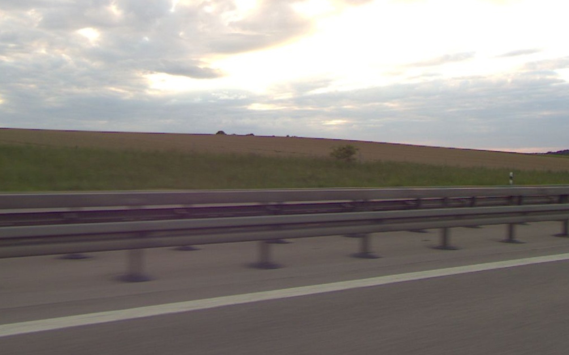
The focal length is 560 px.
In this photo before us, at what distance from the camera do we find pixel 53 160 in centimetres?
2763

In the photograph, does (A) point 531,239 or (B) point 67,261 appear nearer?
(B) point 67,261

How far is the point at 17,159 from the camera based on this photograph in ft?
88.1

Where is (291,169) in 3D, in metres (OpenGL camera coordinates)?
(0.34, 0.47, -33.36)

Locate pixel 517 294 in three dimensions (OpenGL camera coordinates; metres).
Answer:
(2.58, -1.25, -6.62)

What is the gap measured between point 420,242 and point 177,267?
528cm

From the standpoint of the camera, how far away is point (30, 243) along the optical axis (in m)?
5.79

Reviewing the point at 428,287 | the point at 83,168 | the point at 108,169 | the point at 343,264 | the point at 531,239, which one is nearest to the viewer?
the point at 428,287

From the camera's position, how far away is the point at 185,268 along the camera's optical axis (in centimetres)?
771

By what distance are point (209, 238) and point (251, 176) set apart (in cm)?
2339

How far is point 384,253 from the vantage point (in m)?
9.52

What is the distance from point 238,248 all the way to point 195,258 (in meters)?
1.40

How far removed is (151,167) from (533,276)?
24.0m

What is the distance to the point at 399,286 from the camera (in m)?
6.84

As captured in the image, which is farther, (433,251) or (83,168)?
(83,168)

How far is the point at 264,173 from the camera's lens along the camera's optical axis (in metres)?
31.8

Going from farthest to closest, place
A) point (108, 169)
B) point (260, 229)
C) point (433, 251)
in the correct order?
1. point (108, 169)
2. point (433, 251)
3. point (260, 229)

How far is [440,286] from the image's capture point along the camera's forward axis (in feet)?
22.8

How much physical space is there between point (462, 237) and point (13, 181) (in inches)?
726

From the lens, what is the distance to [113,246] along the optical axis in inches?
247

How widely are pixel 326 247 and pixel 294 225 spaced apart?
2234mm

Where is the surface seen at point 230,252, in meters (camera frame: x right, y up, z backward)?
(-0.91, -1.20, -9.29)
